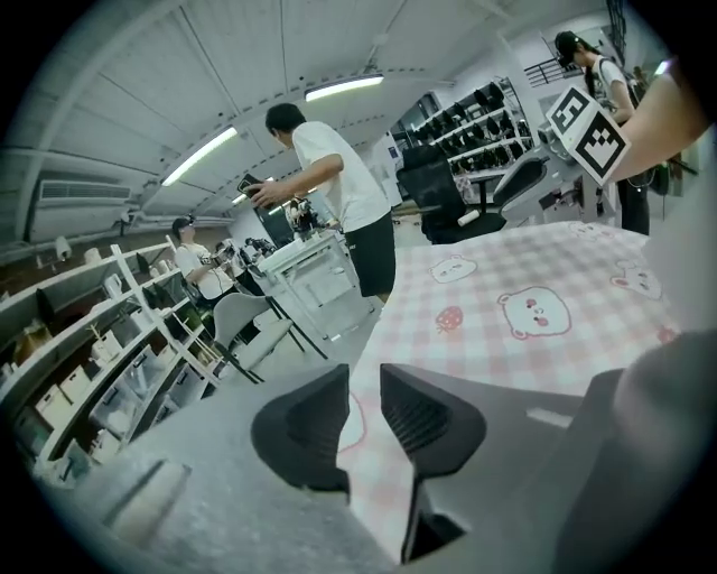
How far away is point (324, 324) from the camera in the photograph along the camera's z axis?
1779mm

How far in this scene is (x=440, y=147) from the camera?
2.493 meters

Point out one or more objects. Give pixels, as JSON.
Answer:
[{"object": "tablecloth", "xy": [527, 314]}]

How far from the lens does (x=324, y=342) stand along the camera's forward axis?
1.523m

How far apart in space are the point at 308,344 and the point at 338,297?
75.2cm

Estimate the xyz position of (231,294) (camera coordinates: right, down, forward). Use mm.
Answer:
(-1019, 99, 1139)

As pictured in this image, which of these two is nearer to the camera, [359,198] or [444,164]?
[359,198]

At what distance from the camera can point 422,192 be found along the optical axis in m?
1.268

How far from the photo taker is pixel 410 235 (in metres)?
3.088

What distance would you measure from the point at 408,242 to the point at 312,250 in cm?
204.9

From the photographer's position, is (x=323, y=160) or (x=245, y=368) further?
(x=245, y=368)

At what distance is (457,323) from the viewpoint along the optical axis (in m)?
0.188

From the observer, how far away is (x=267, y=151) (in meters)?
2.881

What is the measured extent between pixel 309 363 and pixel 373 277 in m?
1.000

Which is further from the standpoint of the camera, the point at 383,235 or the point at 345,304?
the point at 345,304

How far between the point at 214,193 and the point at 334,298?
4.124 metres

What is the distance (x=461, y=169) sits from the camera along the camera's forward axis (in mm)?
2497

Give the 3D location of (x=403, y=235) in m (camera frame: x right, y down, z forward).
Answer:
(0.868, -0.922, 3.268)
